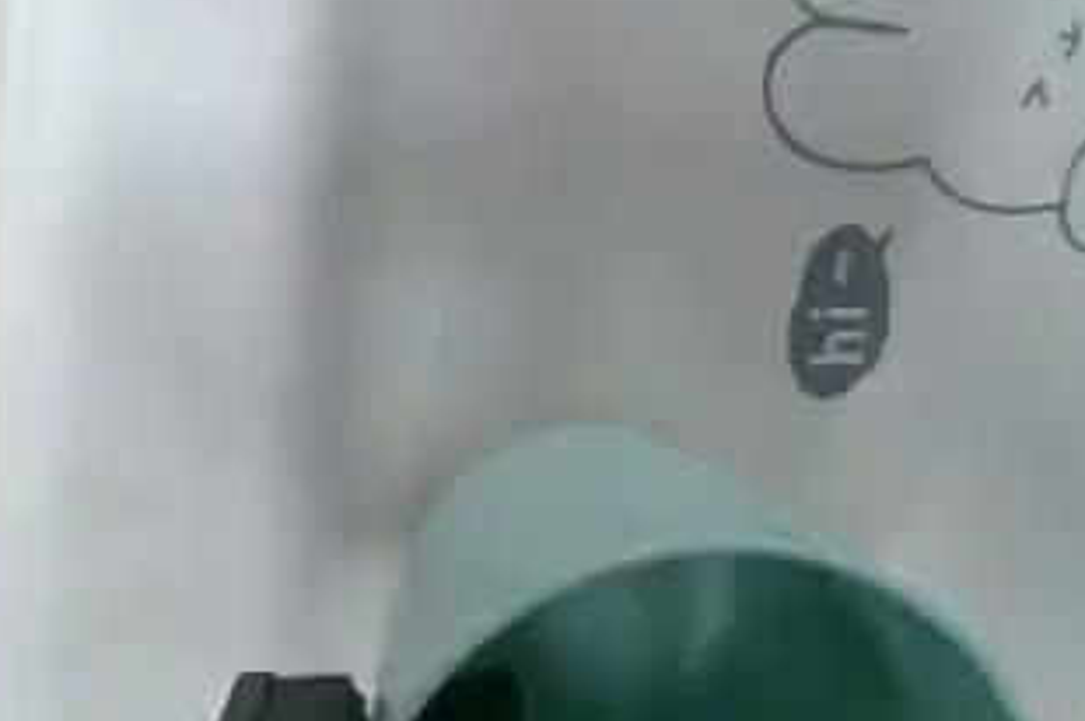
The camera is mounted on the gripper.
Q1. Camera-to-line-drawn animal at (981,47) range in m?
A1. About 0.205 meters

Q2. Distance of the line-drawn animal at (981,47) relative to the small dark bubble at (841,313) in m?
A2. About 0.046 meters

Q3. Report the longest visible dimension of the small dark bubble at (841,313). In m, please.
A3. About 0.027 meters

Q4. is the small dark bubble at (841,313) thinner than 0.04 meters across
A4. Yes

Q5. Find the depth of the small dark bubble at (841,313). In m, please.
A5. About 0.215 meters

